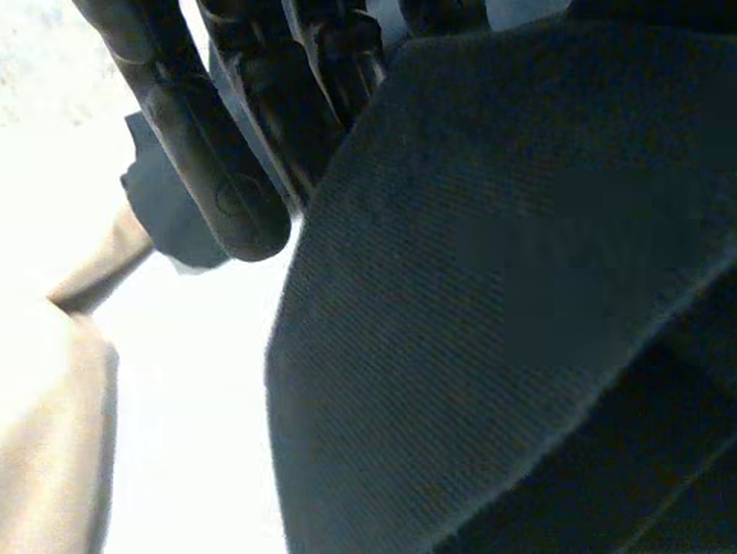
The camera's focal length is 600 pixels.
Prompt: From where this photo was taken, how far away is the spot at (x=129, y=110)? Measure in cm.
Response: about 57.8 centimetres

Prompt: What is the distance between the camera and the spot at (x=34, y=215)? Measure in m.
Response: about 0.446 metres

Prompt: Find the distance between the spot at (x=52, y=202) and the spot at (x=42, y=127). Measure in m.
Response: about 0.212 metres

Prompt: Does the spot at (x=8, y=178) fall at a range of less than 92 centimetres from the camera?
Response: yes

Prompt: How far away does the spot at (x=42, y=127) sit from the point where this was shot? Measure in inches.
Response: about 24.0 inches

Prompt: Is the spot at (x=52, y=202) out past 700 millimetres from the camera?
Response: no

